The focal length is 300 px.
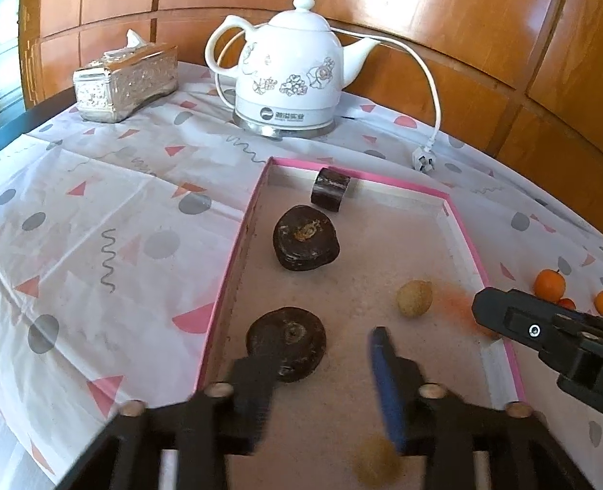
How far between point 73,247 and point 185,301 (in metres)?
0.12

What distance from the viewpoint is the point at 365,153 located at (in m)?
0.37

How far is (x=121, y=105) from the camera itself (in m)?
0.36

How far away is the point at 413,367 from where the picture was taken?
0.08m

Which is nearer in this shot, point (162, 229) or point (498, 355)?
point (498, 355)

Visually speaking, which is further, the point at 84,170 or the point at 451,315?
the point at 84,170

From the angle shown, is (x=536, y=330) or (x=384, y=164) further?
(x=384, y=164)

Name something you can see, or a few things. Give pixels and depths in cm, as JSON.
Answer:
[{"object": "white kettle", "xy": [290, 74], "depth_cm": 31.1}, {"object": "pink-rimmed tray", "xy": [236, 251], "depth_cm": 18.5}, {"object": "dark cut cylinder", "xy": [330, 190], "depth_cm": 24.6}, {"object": "loose plug", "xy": [424, 159], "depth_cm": 36.1}, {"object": "tissue box", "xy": [126, 82], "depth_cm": 34.6}, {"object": "blurred tan fruit", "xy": [376, 458], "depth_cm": 12.5}]

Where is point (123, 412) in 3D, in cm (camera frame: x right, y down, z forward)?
(-5.4, 4.8, 6.5)

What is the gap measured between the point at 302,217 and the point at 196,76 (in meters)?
0.49

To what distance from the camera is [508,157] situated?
16.43 inches

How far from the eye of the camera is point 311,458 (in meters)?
0.12

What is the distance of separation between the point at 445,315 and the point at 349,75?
327mm

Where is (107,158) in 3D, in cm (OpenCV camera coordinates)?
(-24.1, -10.8, 29.5)

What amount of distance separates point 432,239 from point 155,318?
24.4 centimetres

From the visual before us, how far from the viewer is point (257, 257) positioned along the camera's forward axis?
0.21 meters

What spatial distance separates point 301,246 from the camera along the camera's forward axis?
7.90 inches

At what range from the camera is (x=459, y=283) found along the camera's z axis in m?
0.23
